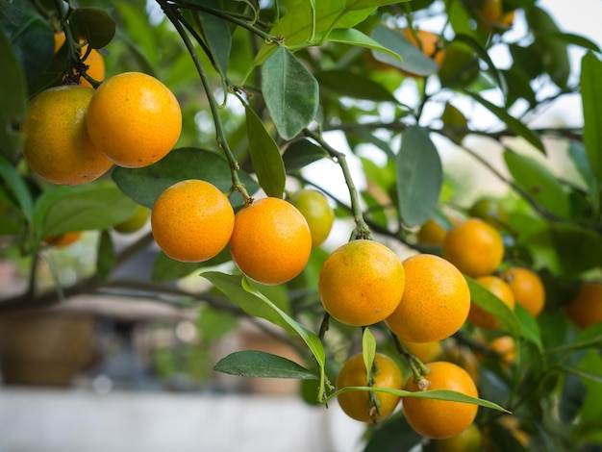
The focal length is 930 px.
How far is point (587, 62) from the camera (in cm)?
56.4
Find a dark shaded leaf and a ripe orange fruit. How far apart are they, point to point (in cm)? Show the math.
Dark shaded leaf: at (262, 365), depth ≈ 39.6 cm
Ripe orange fruit: at (62, 137), depth ≈ 37.6 cm
Gap in the image plane ≈ 12.5 cm
Depth gap = 39.6 − 37.6 = 2.0 cm
Distance = √(gap in the image plane² + depth gap²) = √(12.5² + 2.0²) = 12.7 cm
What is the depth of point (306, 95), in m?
0.384
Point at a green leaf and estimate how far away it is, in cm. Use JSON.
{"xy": [179, 172], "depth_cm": 43.8}
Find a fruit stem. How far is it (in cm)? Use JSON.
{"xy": [351, 187], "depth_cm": 40.1}
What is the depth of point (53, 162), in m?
0.378
